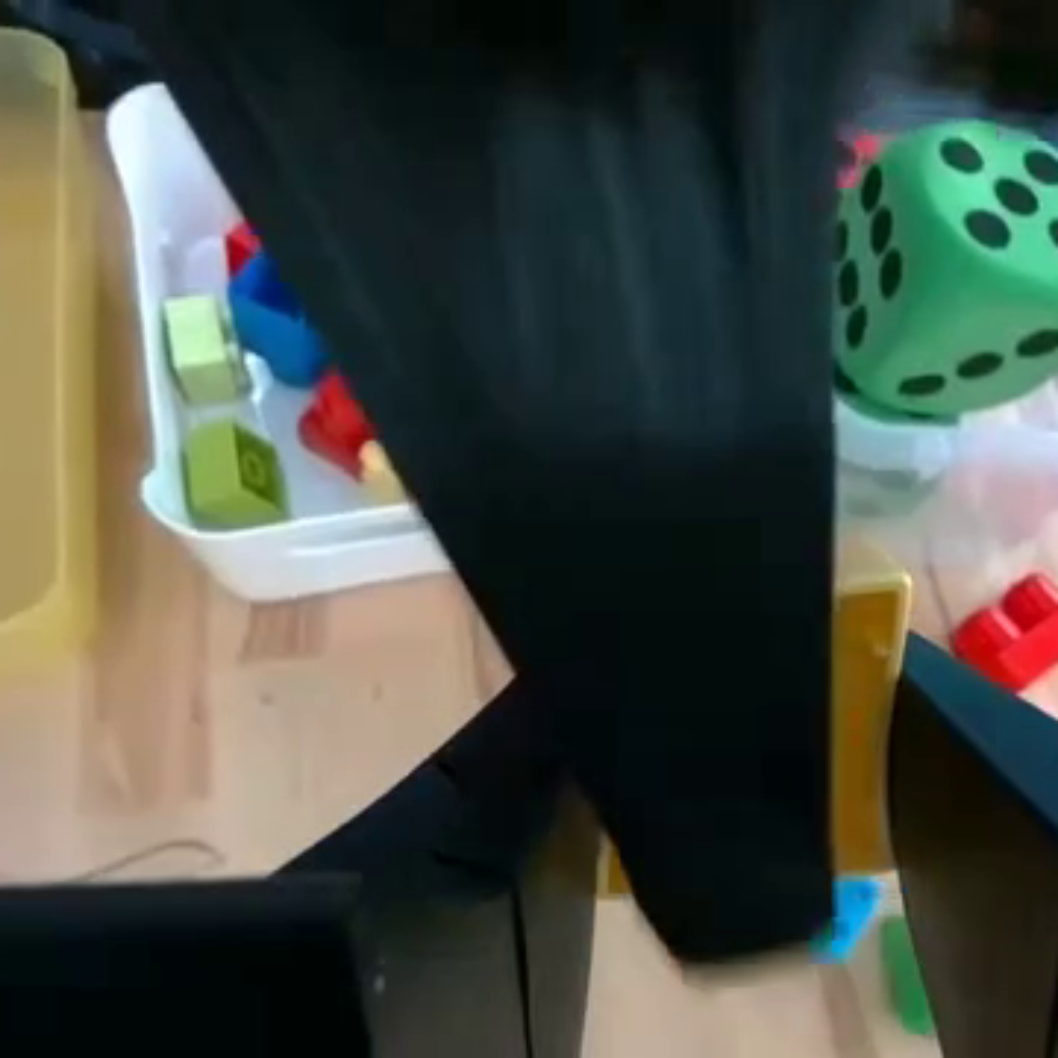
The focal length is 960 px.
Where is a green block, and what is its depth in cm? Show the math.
Position in the image: (201, 333)
Edge pixels: (191, 299), (216, 402)
Span in the image = sqrt((216 - 191)**2 + (402 - 299)**2) = 106 px
Actual span ~ 4.2 cm
Distance from the camera = focal length * actual span / span in the image = 960 * 4.2 / 106 = 38.0 cm
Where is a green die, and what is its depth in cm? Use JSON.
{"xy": [971, 236], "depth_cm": 31.3}
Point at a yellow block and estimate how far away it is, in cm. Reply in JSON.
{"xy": [874, 583], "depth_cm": 9.1}
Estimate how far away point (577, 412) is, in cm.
6.2
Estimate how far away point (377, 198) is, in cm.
5.8
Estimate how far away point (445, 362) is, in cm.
6.0
